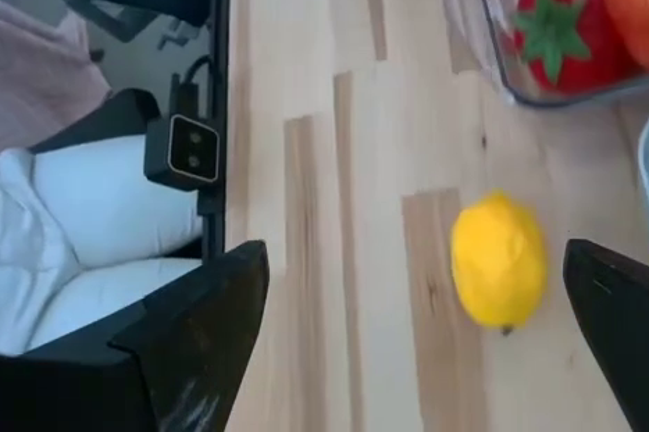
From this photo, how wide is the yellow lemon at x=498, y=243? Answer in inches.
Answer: 1.7
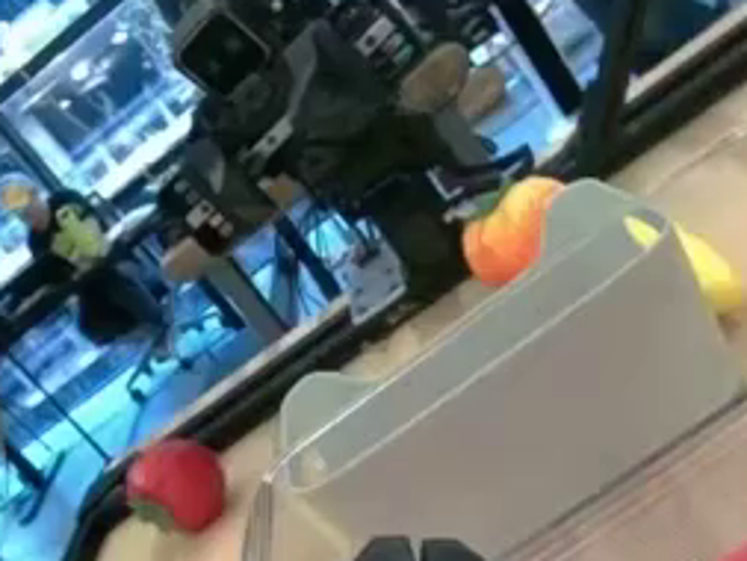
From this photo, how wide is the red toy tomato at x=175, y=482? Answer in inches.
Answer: 2.6
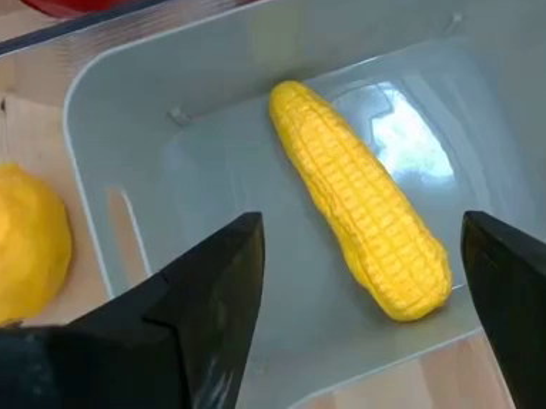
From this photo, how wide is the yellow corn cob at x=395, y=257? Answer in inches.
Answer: 1.3
